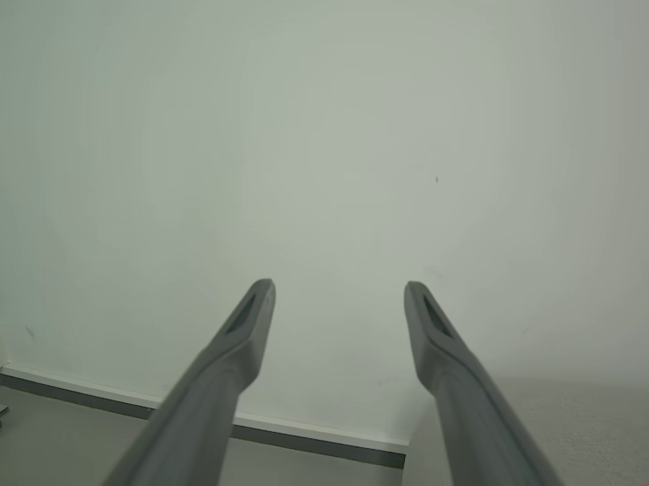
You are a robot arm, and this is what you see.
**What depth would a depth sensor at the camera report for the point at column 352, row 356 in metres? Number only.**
0.626

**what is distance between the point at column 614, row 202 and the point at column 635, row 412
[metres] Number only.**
0.303

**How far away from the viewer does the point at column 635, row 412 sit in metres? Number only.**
0.331

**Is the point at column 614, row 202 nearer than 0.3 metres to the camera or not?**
No.

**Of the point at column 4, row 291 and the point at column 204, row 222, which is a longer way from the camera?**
point at column 4, row 291

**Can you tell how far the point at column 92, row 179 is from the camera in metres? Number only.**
0.651

